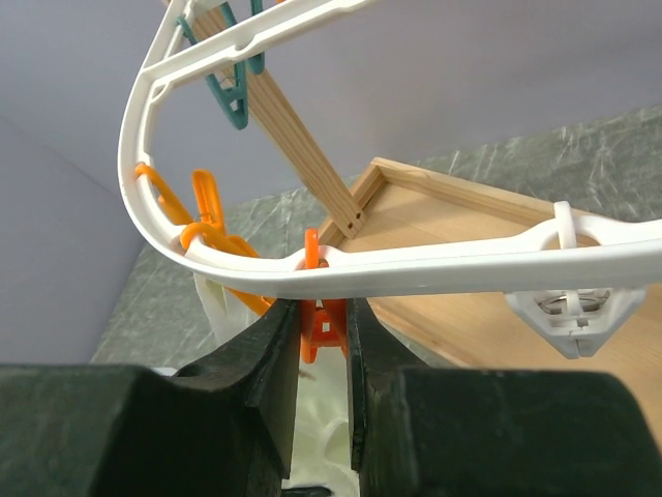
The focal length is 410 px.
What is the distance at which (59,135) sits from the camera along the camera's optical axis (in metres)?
0.827

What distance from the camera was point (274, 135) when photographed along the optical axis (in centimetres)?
52.0

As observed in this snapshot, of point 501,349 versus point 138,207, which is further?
point 501,349

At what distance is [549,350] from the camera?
45.5 centimetres

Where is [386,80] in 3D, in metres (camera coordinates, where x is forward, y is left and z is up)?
(0.606, -0.071, 0.248)

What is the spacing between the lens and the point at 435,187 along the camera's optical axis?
24.67 inches

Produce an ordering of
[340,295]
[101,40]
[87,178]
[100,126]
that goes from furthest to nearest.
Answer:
1. [87,178]
2. [100,126]
3. [101,40]
4. [340,295]

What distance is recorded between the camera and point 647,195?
0.504 m

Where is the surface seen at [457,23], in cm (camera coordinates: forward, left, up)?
(51.9, -15.3, 28.7)

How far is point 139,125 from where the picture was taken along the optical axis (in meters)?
0.203

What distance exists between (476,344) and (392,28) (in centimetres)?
42.5

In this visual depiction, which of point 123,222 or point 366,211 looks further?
point 123,222

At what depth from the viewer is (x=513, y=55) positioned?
54.2cm

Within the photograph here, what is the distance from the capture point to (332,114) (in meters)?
0.676

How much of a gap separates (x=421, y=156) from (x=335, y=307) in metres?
0.642

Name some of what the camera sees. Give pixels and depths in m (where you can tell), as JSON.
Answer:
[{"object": "white clip", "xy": [574, 311]}, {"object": "underwear", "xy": [321, 440], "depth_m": 0.054}]

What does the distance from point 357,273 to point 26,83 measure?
89.0cm

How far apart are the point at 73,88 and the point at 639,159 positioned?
0.904 metres
